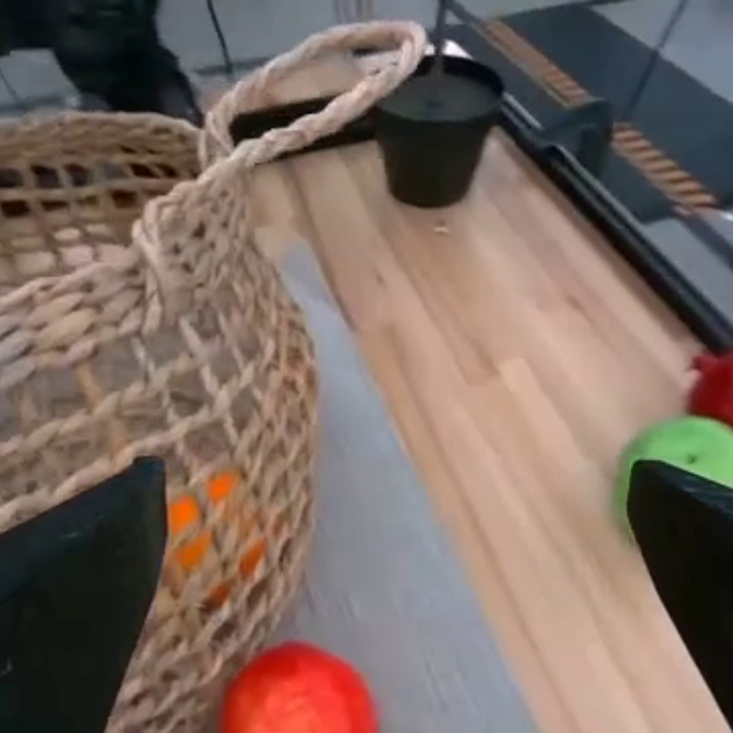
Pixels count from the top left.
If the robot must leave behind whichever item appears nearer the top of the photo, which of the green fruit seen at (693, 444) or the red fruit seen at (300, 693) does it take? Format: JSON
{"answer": "the red fruit"}
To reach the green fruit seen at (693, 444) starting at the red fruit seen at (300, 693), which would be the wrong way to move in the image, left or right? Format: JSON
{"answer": "left"}
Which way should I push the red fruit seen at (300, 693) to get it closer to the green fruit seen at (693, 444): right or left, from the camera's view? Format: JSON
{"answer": "right"}
